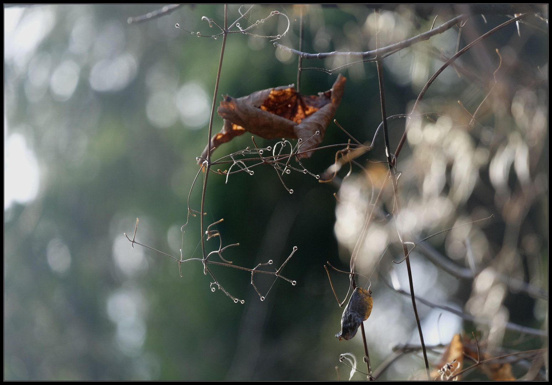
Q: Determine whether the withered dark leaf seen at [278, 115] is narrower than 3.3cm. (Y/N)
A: N
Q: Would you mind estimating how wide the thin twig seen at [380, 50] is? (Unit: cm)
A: 0.3
